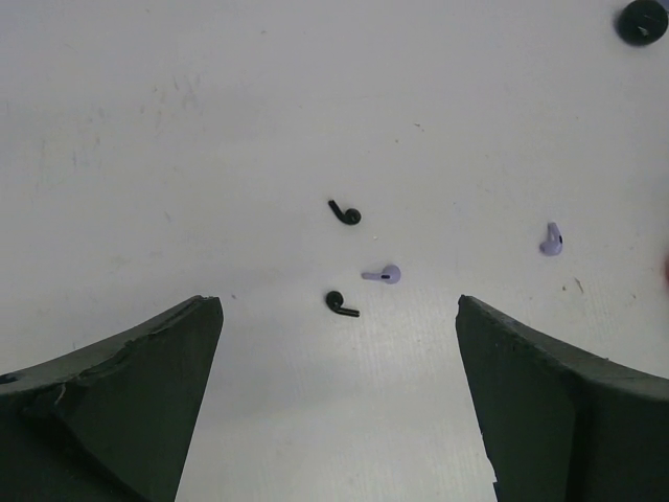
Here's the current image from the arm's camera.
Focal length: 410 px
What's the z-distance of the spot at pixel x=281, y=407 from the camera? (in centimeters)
Roughly 33.9 cm.
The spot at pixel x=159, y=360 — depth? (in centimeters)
About 10.2 cm from the camera.
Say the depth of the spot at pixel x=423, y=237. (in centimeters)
Maybe 37.7 cm.
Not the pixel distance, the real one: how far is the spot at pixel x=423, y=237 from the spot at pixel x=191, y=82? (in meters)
I'd say 0.259 m.
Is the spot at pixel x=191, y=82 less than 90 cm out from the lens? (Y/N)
Y
